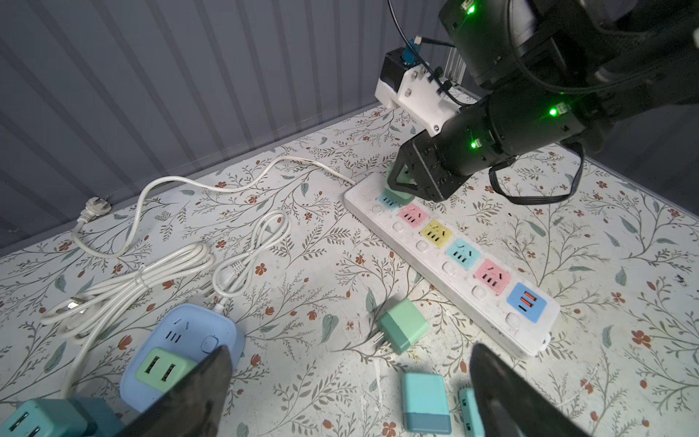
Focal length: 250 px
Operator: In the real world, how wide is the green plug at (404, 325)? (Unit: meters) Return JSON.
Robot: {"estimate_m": 0.050}
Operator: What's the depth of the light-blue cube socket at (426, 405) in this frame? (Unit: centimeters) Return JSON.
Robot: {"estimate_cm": 23.6}
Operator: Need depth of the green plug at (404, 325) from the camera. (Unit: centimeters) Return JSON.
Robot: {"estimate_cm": 27.8}
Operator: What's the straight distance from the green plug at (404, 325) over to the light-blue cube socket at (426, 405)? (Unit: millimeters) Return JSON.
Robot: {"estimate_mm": 71}
